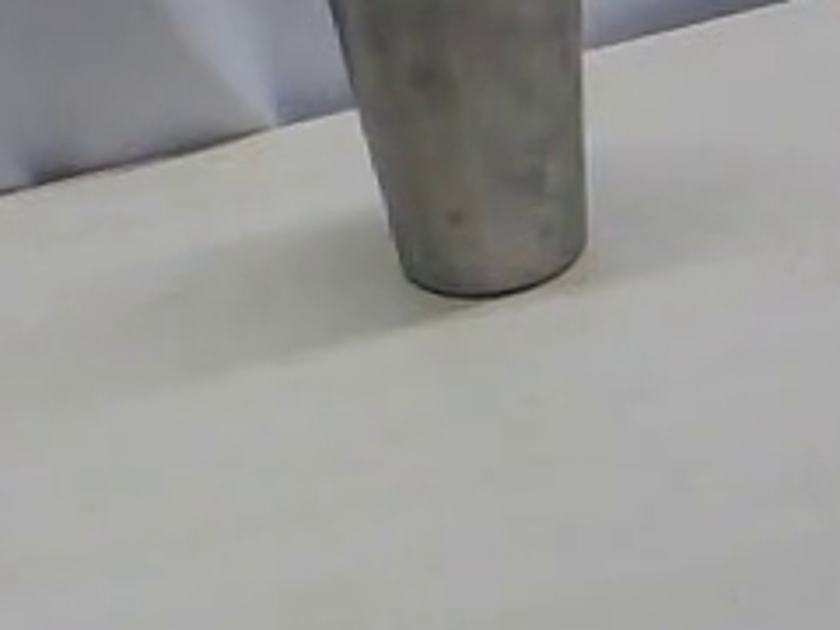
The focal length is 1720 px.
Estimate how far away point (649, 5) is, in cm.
70.7
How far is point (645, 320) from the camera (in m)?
0.519
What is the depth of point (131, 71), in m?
0.680
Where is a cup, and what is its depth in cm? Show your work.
Pixel: (446, 22)
Edge pixels: (339, 31), (584, 29)
Size in pixels = sqrt((584 - 339)^2 + (31 - 29)^2) = 245 px
Real size ≈ 7.3 cm
Distance from the camera = focal length * real size / size in pixels = 1720 * 7.3 / 245 = 51.2 cm
